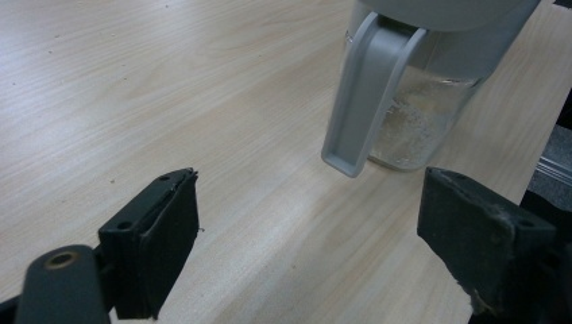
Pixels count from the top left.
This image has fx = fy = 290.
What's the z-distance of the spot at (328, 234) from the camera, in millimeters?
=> 150 mm
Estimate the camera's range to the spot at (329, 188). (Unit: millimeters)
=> 168 mm
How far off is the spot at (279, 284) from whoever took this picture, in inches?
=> 5.2 in
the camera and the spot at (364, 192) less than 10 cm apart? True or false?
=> False
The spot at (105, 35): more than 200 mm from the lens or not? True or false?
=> True
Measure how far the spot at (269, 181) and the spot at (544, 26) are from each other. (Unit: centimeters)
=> 40.7 cm
